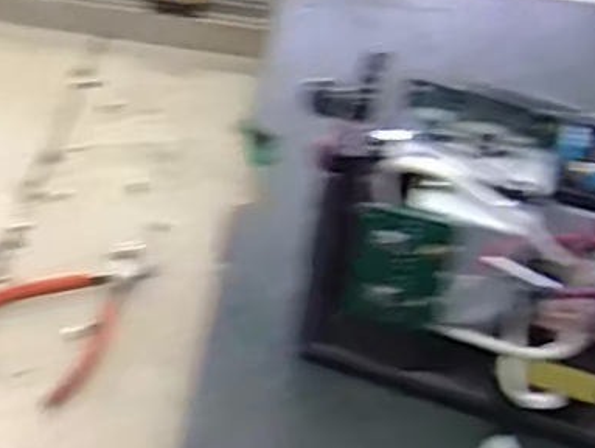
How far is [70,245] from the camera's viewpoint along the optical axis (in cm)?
72.5

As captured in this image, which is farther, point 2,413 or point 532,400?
point 2,413

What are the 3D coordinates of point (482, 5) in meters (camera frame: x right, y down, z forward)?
(0.168, -0.199, 0.838)

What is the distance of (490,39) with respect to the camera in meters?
0.84

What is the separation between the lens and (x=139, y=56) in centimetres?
87.4

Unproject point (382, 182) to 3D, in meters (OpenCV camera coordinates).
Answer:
(0.047, -0.023, 0.510)

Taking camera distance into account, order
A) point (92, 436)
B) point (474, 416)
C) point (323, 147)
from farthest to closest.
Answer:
point (92, 436) > point (474, 416) > point (323, 147)

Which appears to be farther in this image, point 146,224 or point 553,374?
point 146,224

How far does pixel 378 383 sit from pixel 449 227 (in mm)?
139

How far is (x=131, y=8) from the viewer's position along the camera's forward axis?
0.89 meters

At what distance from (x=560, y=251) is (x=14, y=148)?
49.7cm

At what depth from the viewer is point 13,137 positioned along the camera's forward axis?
0.80 m

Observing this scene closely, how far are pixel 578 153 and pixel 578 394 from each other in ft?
0.47

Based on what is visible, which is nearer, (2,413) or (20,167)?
(2,413)

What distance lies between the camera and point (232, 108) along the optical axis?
801mm

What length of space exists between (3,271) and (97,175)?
0.12 metres

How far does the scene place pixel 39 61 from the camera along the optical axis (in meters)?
0.87

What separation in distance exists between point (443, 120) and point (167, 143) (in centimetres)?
32.2

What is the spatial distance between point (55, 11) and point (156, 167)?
241 millimetres

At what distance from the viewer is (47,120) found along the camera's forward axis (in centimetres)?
81.7

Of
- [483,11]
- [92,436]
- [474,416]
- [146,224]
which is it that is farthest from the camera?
[483,11]

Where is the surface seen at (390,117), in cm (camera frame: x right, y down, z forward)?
(5.6, -6.4, 55.4)

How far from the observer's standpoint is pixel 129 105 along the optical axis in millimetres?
827
